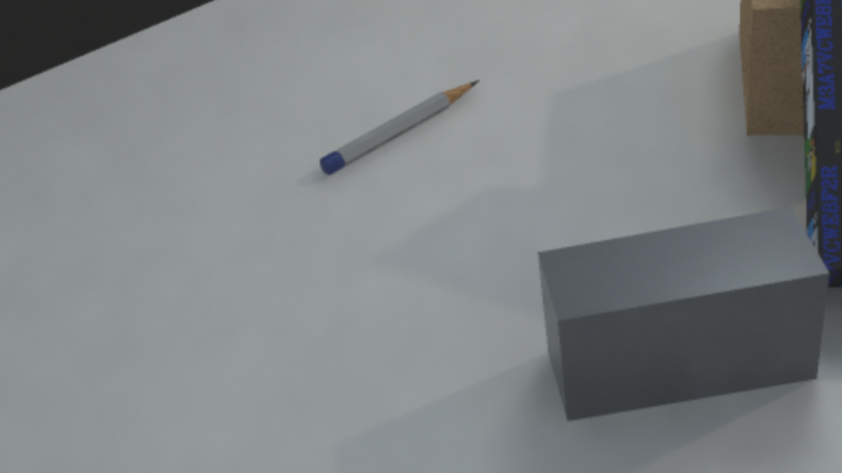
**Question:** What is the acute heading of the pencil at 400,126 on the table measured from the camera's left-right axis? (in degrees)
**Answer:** around 37 deg

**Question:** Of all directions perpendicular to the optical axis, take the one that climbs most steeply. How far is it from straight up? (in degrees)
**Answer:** around 42 deg

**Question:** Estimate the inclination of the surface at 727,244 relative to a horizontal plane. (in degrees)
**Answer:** around 0 deg

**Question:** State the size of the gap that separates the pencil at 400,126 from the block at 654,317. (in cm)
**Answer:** around 15.8 centimeters

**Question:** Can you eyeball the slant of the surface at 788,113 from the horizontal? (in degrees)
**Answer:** around 90 deg

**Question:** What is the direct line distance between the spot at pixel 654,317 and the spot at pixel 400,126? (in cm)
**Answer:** around 21.3 centimeters

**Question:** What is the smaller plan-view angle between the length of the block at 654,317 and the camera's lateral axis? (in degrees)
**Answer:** around 7 deg

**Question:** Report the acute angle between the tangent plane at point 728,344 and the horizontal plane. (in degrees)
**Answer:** around 90 deg

